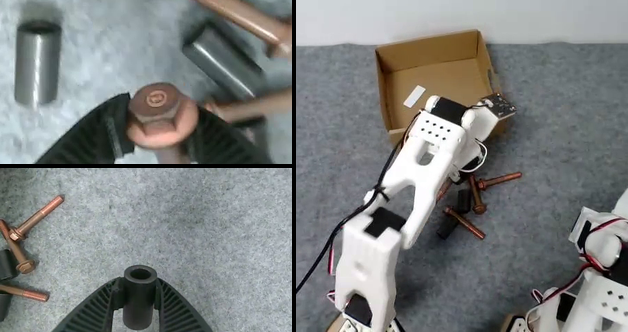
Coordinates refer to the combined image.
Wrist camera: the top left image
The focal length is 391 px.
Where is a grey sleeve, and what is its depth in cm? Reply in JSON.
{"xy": [38, 62], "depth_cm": 15.8}
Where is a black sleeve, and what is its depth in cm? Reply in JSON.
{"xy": [222, 60], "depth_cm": 16.0}
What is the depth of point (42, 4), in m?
0.165
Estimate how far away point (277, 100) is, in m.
0.174
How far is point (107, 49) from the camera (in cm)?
17.3
